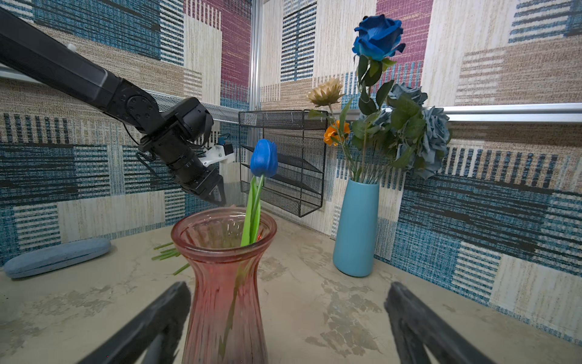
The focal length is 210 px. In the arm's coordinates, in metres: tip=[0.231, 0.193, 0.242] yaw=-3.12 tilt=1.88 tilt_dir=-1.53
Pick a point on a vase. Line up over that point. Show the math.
Vase: at (223, 284)
Spot straight below the gripper: below the image
Error right in the image ≈ -0.050 m
Error up in the image ≈ 0.079 m
Image right, in the arm's axes = (cos(yaw), sin(yaw)) = (cos(-3.12), sin(-3.12)) = (-1.000, -0.022)
Image up, in the arm's axes = (-sin(yaw), cos(yaw)) = (0.022, -1.000)
Move = error right × image right + error up × image up = -0.050 × (-1.000, -0.022) + 0.079 × (0.022, -1.000) = (0.052, -0.078) m
New position = tip + move = (0.231, 0.193) + (0.052, -0.078) = (0.283, 0.115) m
Length of the move = √(0.052² + (-0.078)²) = 0.094 m
Lined up before the move (within 0.02 m)? 0.094 ≥ 0.02, so no
